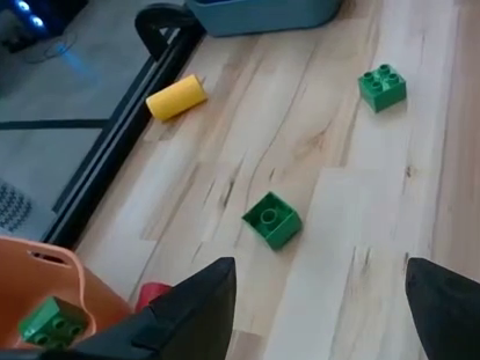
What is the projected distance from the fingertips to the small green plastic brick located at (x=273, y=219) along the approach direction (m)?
0.181 metres

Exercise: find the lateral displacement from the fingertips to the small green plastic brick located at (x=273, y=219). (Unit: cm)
Left by 2.5 centimetres

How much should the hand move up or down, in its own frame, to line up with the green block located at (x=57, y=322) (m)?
Down by 0.117 metres

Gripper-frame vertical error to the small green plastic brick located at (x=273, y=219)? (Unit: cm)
Down by 5.1 centimetres

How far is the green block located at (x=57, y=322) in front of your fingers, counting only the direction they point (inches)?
5.3 inches

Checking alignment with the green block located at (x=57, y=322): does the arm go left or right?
Left

